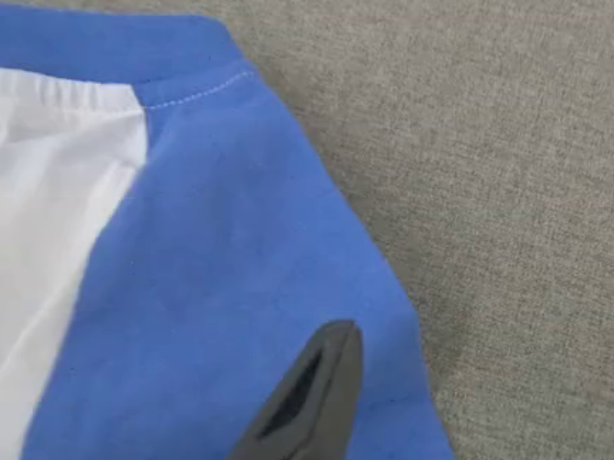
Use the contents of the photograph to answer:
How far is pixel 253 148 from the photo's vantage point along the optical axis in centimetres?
19.9

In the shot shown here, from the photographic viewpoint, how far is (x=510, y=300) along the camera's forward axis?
0.627 feet

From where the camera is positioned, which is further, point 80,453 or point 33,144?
point 33,144

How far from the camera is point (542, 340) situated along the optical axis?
185mm

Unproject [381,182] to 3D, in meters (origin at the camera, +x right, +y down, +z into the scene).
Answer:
(0.022, -0.014, 0.213)

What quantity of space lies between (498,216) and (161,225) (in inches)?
3.61

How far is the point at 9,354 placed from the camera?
17.9 centimetres

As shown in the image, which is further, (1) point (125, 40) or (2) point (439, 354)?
(1) point (125, 40)

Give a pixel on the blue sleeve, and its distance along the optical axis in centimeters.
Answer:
(215, 313), 18.2 centimeters

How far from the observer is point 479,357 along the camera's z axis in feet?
0.607

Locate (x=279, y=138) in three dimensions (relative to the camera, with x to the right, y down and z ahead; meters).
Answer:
(-0.007, -0.025, 0.202)

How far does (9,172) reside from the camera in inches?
8.02

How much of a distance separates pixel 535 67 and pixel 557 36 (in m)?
0.018

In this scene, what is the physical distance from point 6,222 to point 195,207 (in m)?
0.045

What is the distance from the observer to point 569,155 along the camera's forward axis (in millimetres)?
211

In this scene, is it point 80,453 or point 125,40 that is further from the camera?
point 125,40

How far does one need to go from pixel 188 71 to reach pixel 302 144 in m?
0.040

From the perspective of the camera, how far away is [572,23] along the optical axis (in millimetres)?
238
